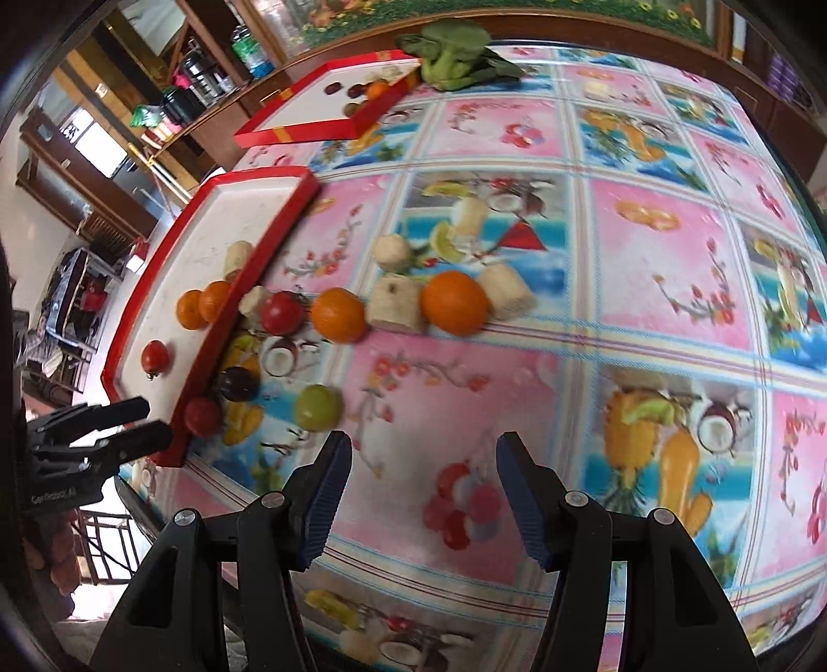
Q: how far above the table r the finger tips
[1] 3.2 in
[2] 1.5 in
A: 2
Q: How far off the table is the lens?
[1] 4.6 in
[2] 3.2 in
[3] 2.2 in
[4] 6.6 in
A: 4
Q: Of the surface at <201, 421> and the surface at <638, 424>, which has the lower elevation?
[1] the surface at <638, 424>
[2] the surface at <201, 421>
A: 1
